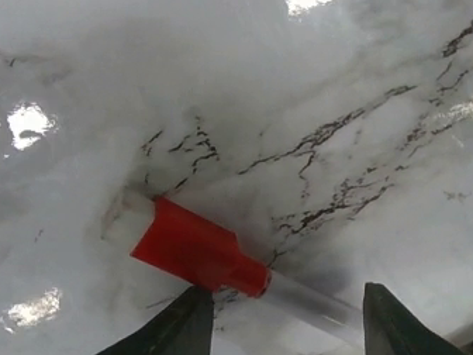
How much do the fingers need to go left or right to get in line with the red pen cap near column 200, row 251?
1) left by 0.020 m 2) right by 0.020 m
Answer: 1)
